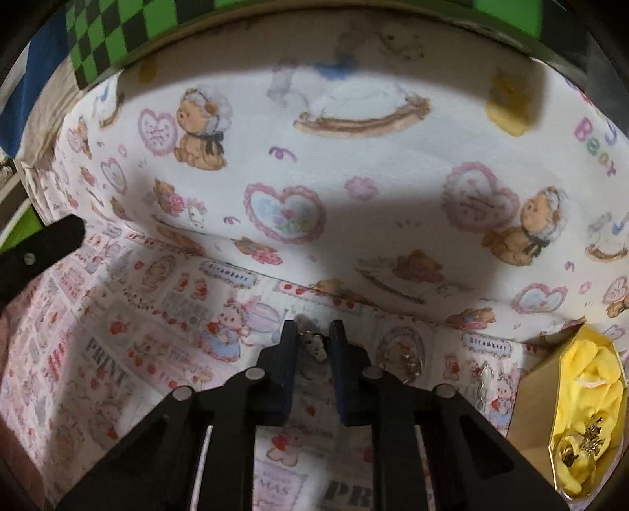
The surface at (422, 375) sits 11 cm from the camera.
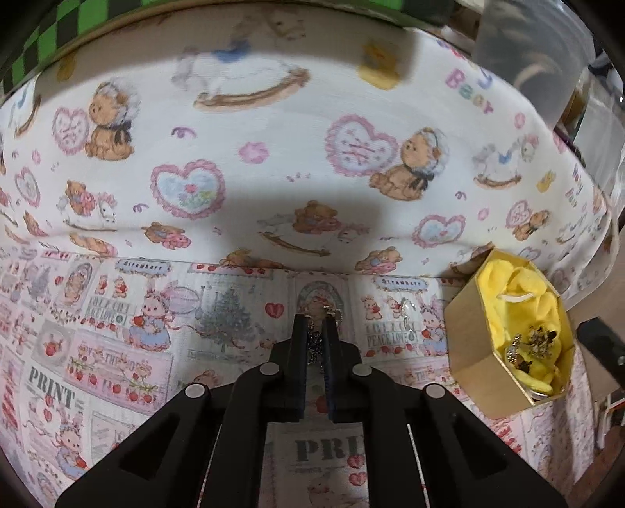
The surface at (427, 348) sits 13 cm from the camera.
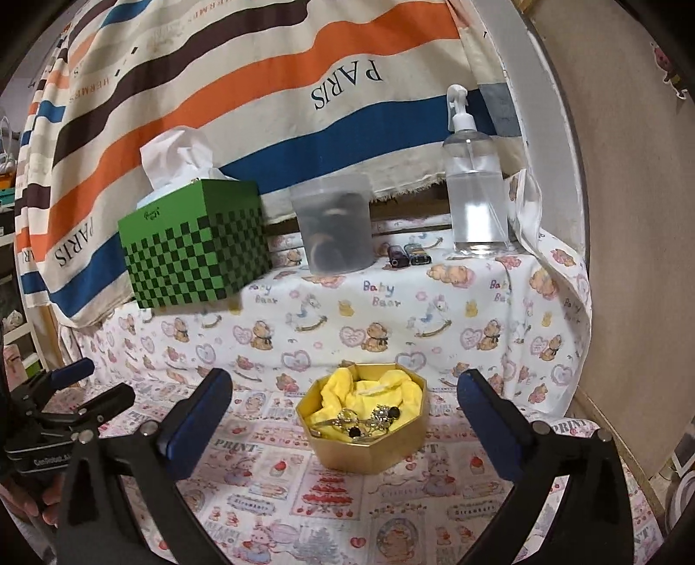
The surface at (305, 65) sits 27 cm from the camera.
